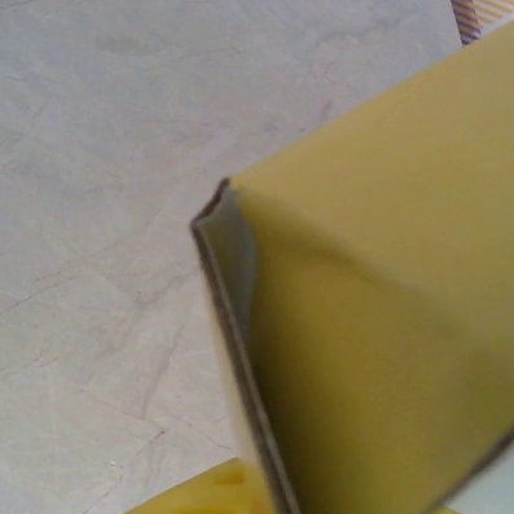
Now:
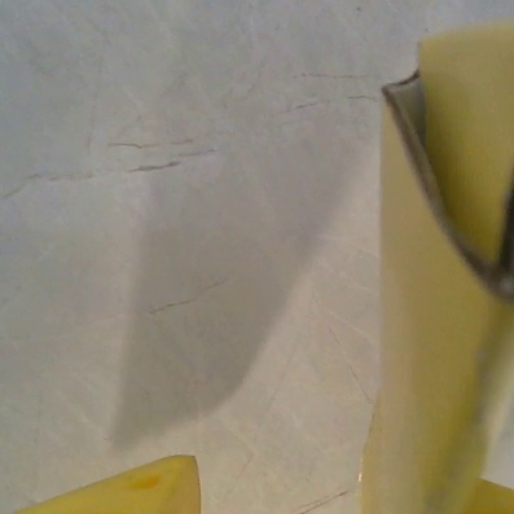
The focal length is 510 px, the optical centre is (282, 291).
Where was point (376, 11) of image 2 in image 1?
[3, 334]
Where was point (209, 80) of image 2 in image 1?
out of view
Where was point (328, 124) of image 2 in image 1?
out of view
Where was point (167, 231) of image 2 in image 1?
out of view
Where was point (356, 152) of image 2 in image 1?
[14, 399]
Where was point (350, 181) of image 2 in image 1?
[15, 413]
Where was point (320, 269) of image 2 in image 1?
[13, 456]
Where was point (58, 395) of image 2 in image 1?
out of view
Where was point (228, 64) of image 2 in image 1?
out of view
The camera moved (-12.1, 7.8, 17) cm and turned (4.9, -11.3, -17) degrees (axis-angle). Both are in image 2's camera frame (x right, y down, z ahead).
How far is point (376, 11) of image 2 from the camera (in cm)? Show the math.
Match in image 1: (3, 334)
Lens distortion: small
Corrected for the turn = (3, 334) rotated by (-4.9, 11.3, 17) degrees = (114, 309)
Disparity in y = 309 − 11 = 298 px
Pixels from centre = 309 − 291 = 18 px
Depth = (focal length × move down − pixels from centre × move ahead) ÷ disparity = (510 × 7.8 − 18 × 17) ÷ 298 = (3978 − 306) ÷ 298 = 3672 ÷ 298 = 12.3 cm
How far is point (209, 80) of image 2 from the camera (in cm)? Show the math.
Match in image 1: out of view, so can't triangulate
Depth ≈ 10.4 cm
